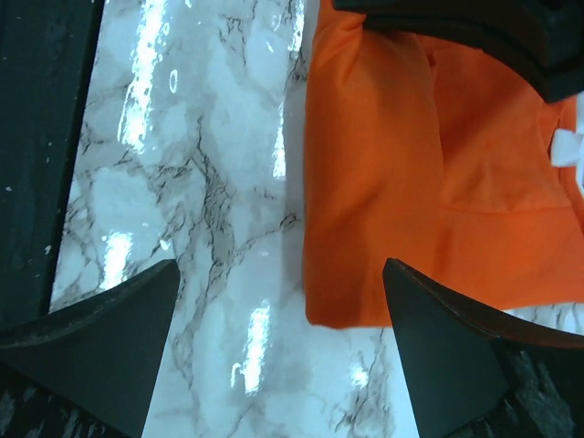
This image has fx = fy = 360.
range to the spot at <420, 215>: 19 cm
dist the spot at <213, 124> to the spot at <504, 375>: 19 cm
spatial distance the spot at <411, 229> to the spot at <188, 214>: 13 cm
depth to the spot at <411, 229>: 19 cm
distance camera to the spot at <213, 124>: 21 cm
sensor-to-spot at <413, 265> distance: 20 cm
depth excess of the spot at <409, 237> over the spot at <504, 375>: 13 cm
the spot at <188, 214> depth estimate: 21 cm
